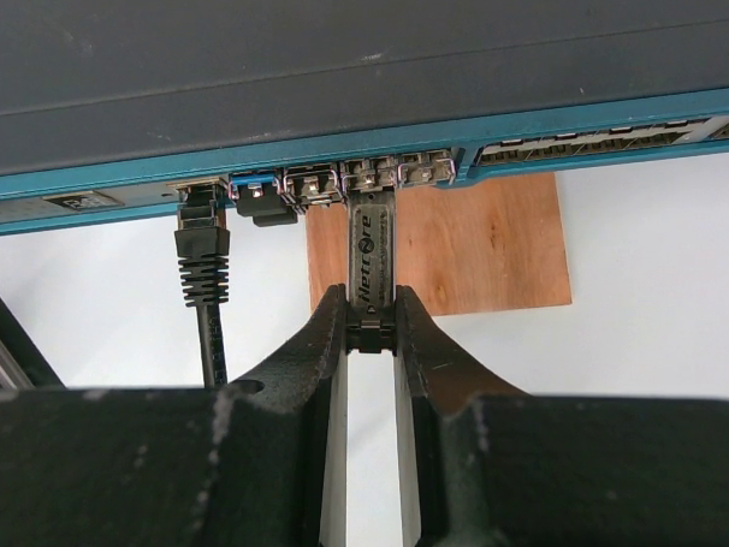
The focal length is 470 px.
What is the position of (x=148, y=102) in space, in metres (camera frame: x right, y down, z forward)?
(-0.050, -0.040, 0.110)

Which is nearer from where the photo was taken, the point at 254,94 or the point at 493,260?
the point at 254,94

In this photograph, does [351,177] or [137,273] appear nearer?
[351,177]

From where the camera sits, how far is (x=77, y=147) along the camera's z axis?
0.363 feet

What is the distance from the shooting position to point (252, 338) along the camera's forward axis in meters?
0.452

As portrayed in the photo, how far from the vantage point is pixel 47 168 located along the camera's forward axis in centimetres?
11.1

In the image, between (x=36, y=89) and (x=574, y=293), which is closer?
(x=36, y=89)

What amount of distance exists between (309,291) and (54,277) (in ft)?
0.858

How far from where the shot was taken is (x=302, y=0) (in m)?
0.108

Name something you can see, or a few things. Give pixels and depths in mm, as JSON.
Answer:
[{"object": "socket", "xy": [372, 171], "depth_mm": 115}, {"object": "plug", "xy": [203, 250], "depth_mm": 127}]

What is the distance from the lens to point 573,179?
420 mm

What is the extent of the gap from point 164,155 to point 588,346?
1.282 feet

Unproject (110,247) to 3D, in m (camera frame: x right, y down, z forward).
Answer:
(-0.253, -0.026, 0.469)

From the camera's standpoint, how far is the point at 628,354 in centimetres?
39.7

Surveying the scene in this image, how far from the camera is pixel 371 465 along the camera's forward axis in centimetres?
41.7

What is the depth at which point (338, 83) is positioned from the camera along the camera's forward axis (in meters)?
0.106

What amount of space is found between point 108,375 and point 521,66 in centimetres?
47.2

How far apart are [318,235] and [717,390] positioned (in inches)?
14.41
